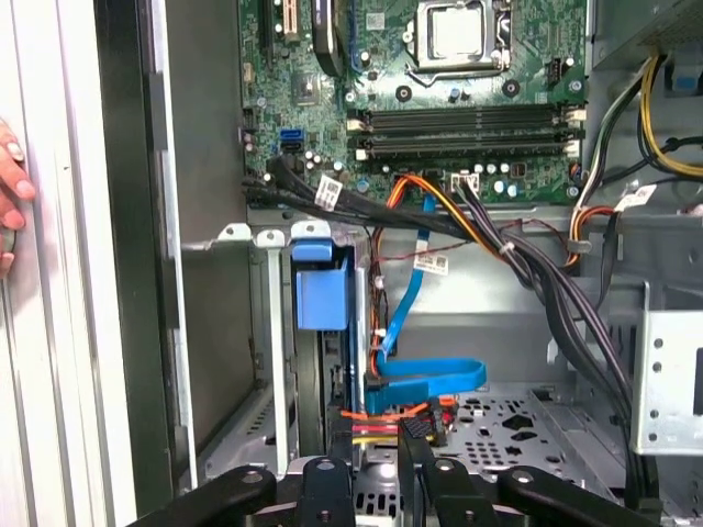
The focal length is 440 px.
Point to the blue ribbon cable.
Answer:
(453, 382)

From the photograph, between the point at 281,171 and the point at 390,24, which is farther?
the point at 390,24

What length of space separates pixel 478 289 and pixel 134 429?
0.832 feet

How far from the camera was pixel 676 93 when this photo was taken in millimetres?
303

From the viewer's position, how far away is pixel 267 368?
1.183 feet

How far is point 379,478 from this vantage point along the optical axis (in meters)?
0.220

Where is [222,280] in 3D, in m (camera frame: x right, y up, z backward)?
(-0.086, -0.007, -0.293)

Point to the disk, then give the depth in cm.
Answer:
[321,293], 19.2 cm

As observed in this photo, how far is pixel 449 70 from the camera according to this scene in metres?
0.306

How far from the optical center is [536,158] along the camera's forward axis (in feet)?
1.013

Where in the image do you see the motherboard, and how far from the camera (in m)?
[460, 165], 0.309 m

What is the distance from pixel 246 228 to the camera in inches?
7.53

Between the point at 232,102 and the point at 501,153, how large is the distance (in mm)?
193

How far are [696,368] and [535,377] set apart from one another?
0.176 metres

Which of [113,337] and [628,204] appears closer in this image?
[628,204]

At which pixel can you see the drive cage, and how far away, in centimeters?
(257, 329), 35.6 centimeters

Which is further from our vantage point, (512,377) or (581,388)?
(512,377)

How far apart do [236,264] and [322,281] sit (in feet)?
0.491

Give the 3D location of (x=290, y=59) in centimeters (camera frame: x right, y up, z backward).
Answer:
(-4.4, 15.5, -31.9)

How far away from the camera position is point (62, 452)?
1.300ft

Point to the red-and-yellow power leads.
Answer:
[368,415]

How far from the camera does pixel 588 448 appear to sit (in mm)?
261
